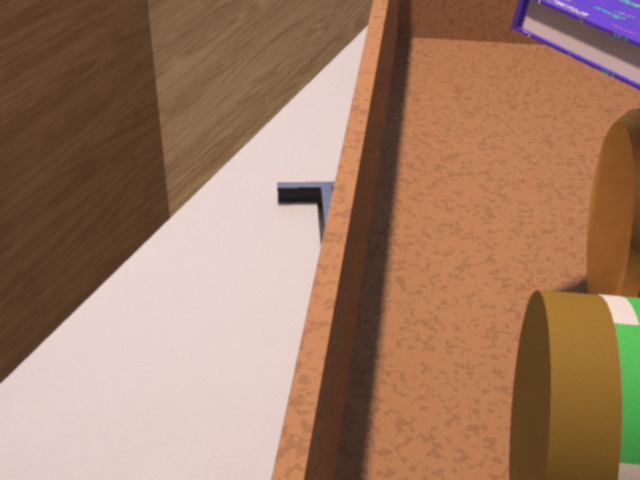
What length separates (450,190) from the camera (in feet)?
1.250

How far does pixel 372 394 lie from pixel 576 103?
23.0 centimetres

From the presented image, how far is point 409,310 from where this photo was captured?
0.316 m

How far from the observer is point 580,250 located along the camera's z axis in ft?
1.136

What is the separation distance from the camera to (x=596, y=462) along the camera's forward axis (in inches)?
7.61

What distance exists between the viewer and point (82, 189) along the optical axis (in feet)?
2.975

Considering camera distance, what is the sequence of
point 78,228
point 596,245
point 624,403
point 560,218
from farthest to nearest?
point 78,228
point 560,218
point 596,245
point 624,403

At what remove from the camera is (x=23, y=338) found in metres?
0.875

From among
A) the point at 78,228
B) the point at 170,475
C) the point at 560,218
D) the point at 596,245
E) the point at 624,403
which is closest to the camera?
the point at 624,403

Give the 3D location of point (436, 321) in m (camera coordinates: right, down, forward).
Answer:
(0.040, 0.028, 0.311)

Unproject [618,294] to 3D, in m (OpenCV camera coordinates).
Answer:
(0.090, 0.016, 0.273)

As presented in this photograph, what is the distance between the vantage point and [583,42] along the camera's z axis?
0.828 ft

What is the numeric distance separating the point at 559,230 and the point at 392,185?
0.072 meters

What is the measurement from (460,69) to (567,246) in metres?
0.162

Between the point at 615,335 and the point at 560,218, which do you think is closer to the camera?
the point at 615,335

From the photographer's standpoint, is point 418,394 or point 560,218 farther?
point 560,218

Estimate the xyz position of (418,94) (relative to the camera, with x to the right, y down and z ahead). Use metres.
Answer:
(0.049, -0.073, 0.455)

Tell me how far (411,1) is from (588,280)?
0.782ft

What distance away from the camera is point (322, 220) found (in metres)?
0.356

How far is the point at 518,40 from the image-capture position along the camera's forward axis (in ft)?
1.665

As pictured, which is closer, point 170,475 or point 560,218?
point 170,475

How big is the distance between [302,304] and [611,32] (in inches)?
5.54

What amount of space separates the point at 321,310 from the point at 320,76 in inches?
11.55
